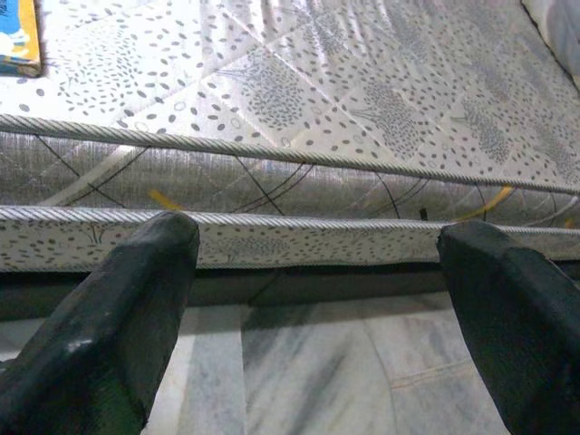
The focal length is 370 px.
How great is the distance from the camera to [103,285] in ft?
0.204

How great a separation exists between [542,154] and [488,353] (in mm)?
560

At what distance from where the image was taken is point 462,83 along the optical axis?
0.529m

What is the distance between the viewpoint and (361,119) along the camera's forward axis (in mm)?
401

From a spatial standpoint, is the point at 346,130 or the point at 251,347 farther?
the point at 251,347

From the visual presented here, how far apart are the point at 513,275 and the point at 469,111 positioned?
0.498 m

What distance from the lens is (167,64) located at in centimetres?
33.4

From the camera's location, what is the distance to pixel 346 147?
1.228 feet

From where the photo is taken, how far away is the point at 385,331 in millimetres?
794

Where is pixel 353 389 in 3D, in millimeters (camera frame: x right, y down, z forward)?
(124, 341, 712)

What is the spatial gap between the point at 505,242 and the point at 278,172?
266 millimetres

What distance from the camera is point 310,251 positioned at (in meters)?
0.459

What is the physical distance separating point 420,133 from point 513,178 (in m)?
0.139

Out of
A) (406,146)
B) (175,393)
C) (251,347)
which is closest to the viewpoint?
(406,146)

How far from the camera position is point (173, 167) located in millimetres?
300

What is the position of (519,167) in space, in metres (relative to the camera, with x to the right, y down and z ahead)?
(0.304, -0.061, 0.486)

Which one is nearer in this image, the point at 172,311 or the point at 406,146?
the point at 172,311

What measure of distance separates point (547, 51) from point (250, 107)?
28.38 inches

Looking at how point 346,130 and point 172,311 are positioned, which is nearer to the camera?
point 172,311

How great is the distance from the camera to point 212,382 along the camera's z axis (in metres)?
0.615

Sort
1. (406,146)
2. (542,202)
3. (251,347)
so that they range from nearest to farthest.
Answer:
(406,146) < (542,202) < (251,347)

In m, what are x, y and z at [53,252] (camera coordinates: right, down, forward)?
(-0.227, 0.038, 0.352)

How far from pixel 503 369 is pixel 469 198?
412 mm
